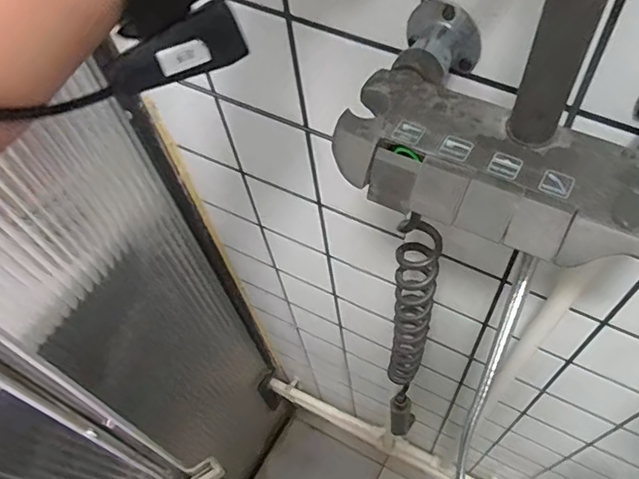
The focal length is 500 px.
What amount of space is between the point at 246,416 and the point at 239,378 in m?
0.147

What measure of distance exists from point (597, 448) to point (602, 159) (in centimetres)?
54.5

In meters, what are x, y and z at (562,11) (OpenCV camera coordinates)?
(0.100, -0.091, 0.208)

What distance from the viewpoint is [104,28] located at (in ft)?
0.827

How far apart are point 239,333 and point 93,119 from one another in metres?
0.494

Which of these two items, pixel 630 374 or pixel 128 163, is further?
pixel 128 163

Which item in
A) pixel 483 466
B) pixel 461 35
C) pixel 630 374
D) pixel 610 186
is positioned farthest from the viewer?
pixel 483 466

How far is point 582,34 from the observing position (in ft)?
0.691

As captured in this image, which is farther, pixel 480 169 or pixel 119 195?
pixel 119 195

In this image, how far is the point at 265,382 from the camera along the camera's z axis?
1.104 metres

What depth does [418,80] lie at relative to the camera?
0.286 metres

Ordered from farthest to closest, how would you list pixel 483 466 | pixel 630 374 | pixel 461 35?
pixel 483 466 > pixel 630 374 > pixel 461 35

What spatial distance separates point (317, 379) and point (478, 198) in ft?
3.150

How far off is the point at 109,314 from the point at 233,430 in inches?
22.02

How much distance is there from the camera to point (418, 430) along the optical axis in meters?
1.002

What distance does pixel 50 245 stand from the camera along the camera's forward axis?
659 mm

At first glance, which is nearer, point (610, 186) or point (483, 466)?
point (610, 186)

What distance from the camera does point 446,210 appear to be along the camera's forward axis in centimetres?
25.1

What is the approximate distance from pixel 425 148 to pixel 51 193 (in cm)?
49.7

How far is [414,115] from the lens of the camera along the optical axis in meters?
0.271

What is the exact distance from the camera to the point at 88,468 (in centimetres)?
73.4

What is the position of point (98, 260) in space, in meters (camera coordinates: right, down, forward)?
(-0.283, 0.034, 0.697)

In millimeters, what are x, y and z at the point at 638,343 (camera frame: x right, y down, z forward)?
(292, 95, 420)
